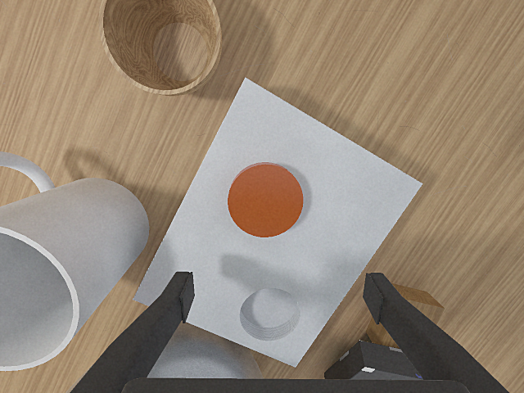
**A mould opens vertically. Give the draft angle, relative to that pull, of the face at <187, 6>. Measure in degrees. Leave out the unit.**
20

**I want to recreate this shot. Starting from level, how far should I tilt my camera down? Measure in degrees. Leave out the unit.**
75

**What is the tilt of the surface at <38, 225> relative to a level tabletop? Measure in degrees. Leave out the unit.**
90

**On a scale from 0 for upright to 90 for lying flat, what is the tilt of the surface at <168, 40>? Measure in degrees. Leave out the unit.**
90

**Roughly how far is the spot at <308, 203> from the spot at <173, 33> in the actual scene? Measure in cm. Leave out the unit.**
16.2

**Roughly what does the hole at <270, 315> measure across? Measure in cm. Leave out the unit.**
4.8

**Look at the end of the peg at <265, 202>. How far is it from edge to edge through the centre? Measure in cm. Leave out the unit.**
5.0

